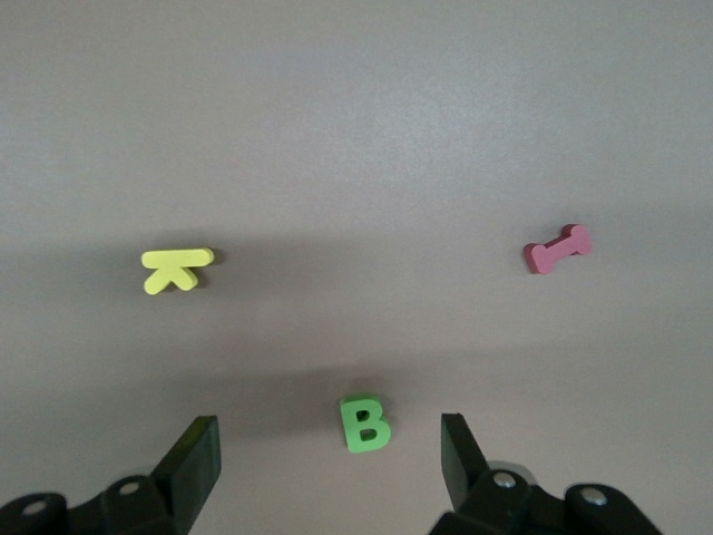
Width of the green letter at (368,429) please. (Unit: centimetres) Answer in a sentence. From the image, the width of the green letter at (368,429) is estimated at 2.3 cm.
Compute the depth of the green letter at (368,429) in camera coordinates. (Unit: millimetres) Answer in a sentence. Relative to the camera, the green letter at (368,429) sits at a depth of 241 mm.
